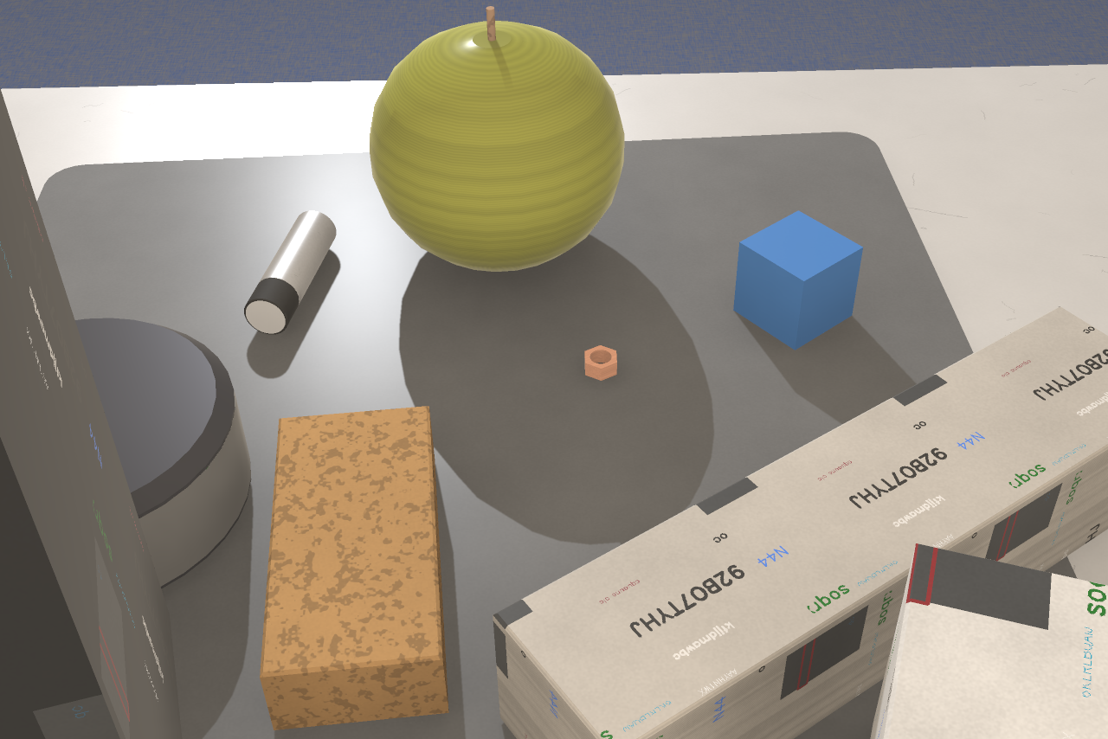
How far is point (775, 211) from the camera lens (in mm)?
468

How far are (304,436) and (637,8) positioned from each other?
5.885ft

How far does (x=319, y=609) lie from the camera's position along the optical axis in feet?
1.011

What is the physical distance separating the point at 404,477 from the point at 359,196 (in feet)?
0.554

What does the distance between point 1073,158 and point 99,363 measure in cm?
35.2

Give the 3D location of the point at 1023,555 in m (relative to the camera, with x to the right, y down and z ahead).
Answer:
(0.115, 0.046, 0.326)

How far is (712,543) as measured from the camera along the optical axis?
0.298m

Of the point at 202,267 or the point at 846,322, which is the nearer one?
the point at 846,322

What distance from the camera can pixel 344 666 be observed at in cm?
29.6

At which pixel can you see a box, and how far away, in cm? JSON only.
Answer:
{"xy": [354, 572], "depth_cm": 31.7}

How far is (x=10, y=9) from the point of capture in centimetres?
207.4

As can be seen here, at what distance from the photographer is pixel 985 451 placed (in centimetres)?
31.9

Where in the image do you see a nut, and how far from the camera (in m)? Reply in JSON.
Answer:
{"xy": [601, 356], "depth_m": 0.406}

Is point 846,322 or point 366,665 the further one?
point 846,322

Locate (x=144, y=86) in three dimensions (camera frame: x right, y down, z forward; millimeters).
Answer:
(-169, -116, 547)

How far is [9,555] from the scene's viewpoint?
0.190 metres

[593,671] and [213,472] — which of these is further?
[213,472]

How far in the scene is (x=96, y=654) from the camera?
0.215 metres

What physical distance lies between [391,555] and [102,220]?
0.711 ft
